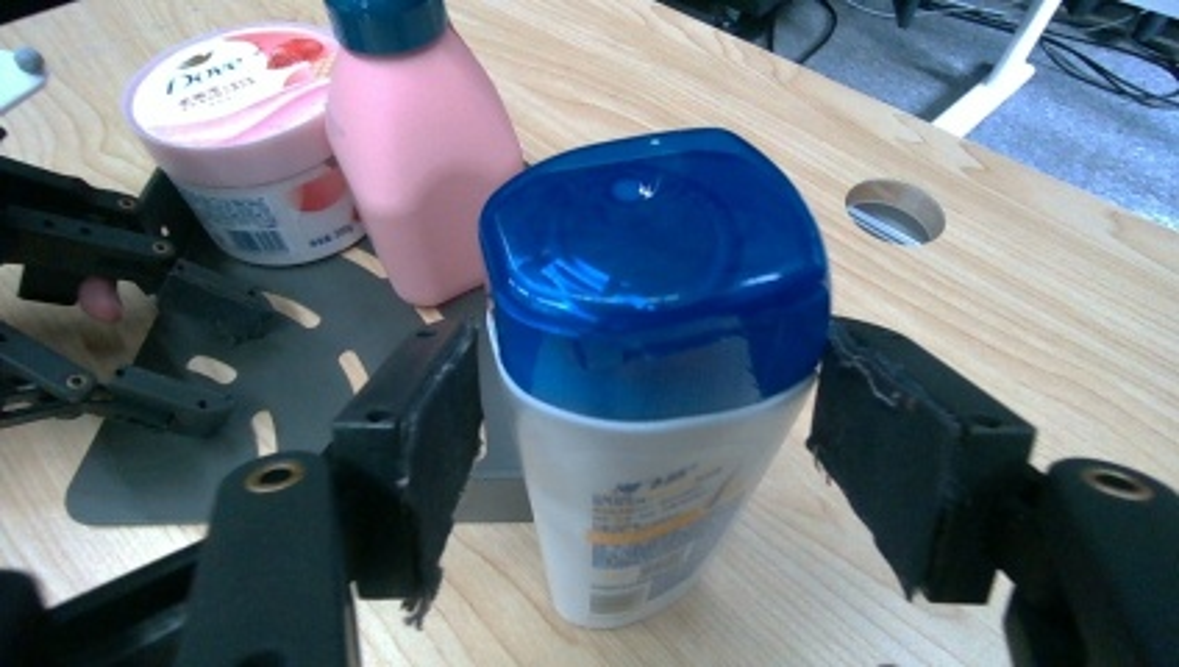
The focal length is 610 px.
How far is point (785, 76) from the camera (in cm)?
38.7
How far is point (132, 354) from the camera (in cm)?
26.2
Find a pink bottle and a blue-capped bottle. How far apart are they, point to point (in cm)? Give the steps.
Pink bottle: pixel (418, 123), depth: about 20.5 cm
Blue-capped bottle: pixel (607, 409), depth: about 9.5 cm
Gap across the image: about 10.3 cm
Depth gap = 20.5 - 9.5 = 11.0 cm
Distance = sqrt(gap across the image^2 + depth gap^2) = sqrt(10.3^2 + 11.0^2) = 15.1 cm
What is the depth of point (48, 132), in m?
0.36
